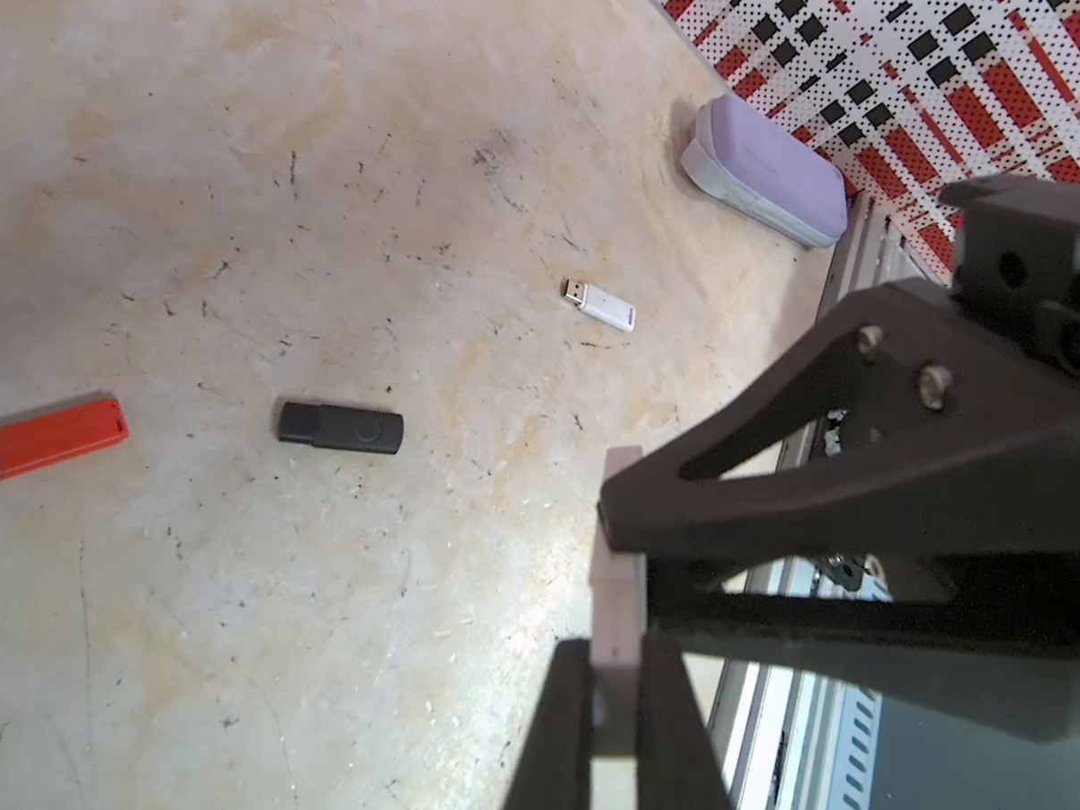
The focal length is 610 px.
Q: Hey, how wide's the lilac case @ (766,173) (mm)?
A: 83 mm.
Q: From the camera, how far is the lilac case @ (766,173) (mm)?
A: 501 mm.
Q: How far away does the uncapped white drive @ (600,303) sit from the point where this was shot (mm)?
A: 404 mm.
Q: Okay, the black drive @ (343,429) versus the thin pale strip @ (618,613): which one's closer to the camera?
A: The thin pale strip.
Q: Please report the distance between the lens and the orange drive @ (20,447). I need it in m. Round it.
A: 0.22 m.
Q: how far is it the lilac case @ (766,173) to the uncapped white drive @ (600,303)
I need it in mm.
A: 197 mm.
